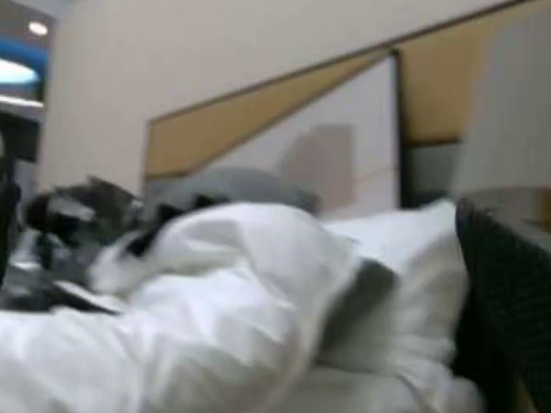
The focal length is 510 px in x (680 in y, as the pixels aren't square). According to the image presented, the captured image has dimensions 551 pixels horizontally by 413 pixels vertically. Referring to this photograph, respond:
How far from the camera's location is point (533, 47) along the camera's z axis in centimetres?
85.1

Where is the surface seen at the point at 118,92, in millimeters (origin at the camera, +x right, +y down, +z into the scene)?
(-816, -441, 2561)

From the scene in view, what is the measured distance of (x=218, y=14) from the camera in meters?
1.955

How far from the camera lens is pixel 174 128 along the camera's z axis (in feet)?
6.649

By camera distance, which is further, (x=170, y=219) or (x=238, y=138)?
(x=238, y=138)

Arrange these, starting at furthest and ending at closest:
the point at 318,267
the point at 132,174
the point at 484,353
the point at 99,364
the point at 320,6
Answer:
the point at 132,174 → the point at 320,6 → the point at 484,353 → the point at 318,267 → the point at 99,364

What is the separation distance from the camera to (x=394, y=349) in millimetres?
915

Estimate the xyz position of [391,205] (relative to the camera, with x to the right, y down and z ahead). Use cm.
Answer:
(24.3, 0.1, 115.2)

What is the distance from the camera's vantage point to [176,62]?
214.0 cm

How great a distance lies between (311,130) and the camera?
138.7 centimetres

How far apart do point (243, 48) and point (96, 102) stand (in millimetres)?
1321

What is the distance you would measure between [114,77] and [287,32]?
52.51 inches

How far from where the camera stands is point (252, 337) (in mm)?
656

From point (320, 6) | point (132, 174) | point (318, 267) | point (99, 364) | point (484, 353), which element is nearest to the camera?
point (99, 364)

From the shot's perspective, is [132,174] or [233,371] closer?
[233,371]

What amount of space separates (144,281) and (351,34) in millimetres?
837

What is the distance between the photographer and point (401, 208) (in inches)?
44.79

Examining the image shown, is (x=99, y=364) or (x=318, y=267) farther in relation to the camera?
(x=318, y=267)

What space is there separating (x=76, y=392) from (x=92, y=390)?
17 mm

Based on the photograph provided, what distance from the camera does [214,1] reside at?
1989 millimetres

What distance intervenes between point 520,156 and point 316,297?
0.343 m

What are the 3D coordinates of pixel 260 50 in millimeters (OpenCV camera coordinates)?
(-57, -387, 1715)

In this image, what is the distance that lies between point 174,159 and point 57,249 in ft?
2.546
